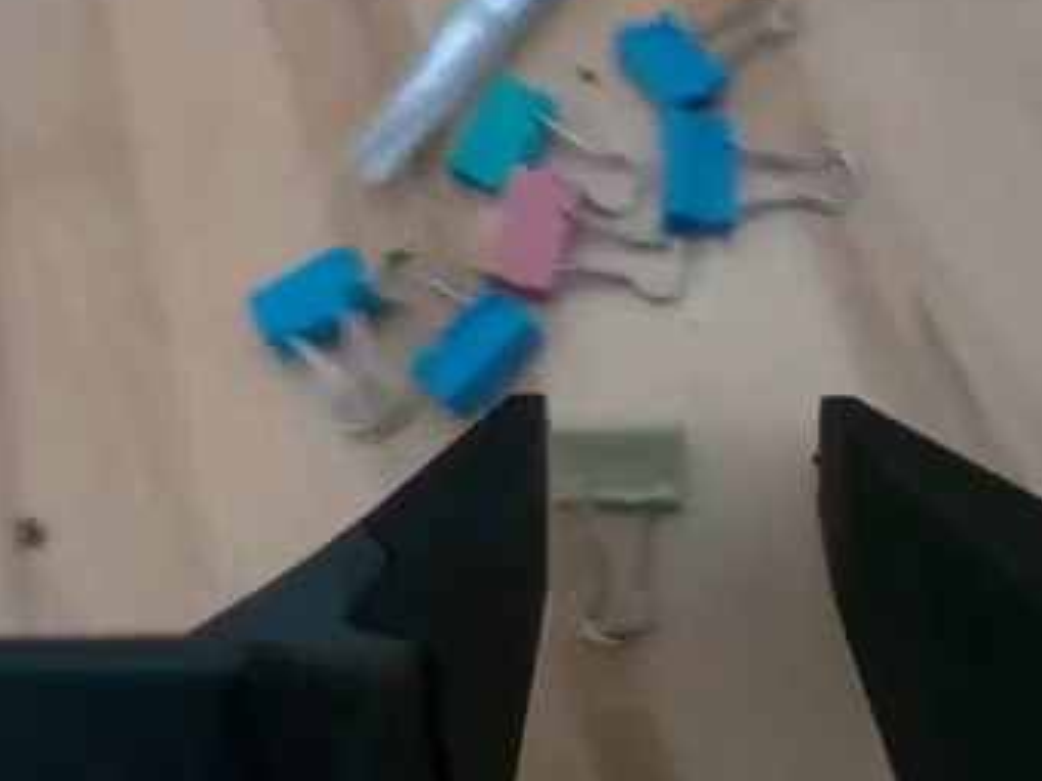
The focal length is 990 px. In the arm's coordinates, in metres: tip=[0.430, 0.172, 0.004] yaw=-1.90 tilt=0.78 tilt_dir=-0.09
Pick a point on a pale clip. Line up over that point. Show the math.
Pale clip: pixel (617, 473)
Spot straight below the gripper: (687, 450)
Error right in the image: about -0.009 m
Error up in the image: about -0.002 m
Image right, in the arm's axes = (cos(yaw), sin(yaw)) = (cos(-1.90), sin(-1.90)) = (-0.323, -0.946)
Image up, in the arm's axes = (-sin(yaw), cos(yaw)) = (0.946, -0.323)
Move = error right * image right + error up * image up = -0.009 * (-0.323, -0.946) + (-0.002) * (0.946, -0.323) = (0.001, 0.009) m
Target = tip + move = (0.430, 0.172) + (0.001, 0.009) = (0.431, 0.181) m
Distance to move = sqrt(0.001^2 + 0.009^2) = 0.009 m
Lined up already (within 0.02 m)? 0.009 < 0.02, so yes
